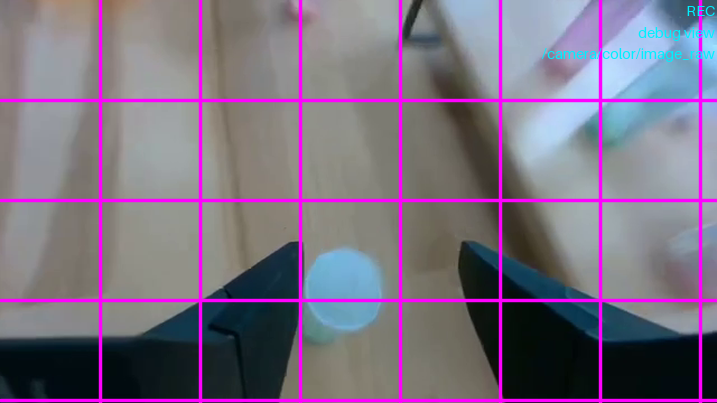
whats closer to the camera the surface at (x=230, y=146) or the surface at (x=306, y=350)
The surface at (x=306, y=350), it seems.

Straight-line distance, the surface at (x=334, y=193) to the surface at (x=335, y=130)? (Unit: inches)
I'd say 1.6 inches.

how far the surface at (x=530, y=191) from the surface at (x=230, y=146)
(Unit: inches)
About 6.0 inches, straight-line.

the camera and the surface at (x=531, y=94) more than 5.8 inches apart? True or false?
true

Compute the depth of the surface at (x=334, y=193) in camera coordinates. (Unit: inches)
Close to 7.6 inches.

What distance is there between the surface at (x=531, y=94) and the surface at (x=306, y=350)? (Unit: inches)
approx 6.8 inches

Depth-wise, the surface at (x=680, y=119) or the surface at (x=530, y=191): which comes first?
Closer: the surface at (x=530, y=191)

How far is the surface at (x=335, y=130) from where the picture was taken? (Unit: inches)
The camera is 8.3 inches from the surface at (x=335, y=130).

